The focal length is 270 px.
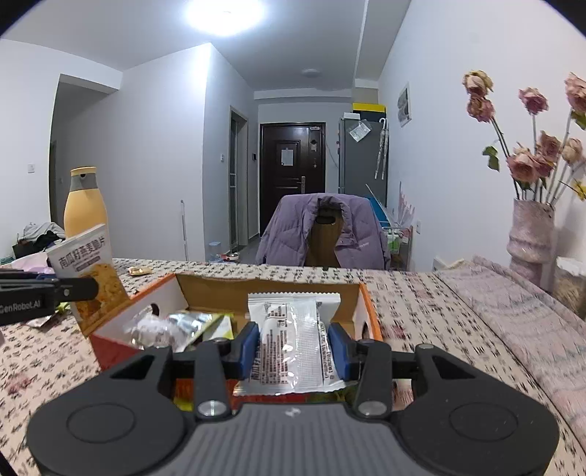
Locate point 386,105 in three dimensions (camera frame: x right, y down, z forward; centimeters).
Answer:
(107.9, -186.1, 266.0)

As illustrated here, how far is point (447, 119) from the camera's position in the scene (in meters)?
1.18

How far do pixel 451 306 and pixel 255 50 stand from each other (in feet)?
11.64

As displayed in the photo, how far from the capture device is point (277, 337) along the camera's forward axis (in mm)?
130

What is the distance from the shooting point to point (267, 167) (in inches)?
184.60

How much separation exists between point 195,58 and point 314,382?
3.42 meters

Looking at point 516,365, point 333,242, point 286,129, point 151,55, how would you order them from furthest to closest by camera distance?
point 286,129 > point 151,55 > point 333,242 > point 516,365

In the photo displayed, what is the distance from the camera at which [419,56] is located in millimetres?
1387

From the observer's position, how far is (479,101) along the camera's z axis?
42.8 centimetres

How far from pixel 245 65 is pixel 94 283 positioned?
13.096 feet

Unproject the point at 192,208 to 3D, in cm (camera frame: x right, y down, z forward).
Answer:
(-109.1, -60.2, 276.2)

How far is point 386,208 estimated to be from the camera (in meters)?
2.90

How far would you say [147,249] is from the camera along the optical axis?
292.7cm

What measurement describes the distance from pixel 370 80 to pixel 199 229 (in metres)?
3.03

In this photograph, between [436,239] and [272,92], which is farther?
[272,92]

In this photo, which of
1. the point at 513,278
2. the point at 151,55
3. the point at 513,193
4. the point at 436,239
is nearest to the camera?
the point at 513,278

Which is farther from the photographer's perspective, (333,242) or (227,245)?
(227,245)

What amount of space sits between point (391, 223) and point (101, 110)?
3897mm

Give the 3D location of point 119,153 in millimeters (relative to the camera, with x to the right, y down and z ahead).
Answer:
(-2134, -1366, 2651)

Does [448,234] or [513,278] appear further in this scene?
[448,234]

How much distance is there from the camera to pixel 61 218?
295.2 centimetres

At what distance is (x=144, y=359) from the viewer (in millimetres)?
76

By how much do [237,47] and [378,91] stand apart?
192.8 cm
